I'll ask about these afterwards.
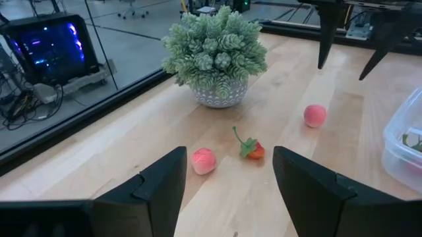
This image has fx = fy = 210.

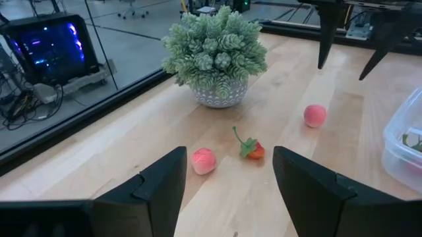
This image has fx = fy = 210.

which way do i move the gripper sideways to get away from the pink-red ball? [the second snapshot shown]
Left
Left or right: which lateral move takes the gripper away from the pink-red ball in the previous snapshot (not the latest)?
Left
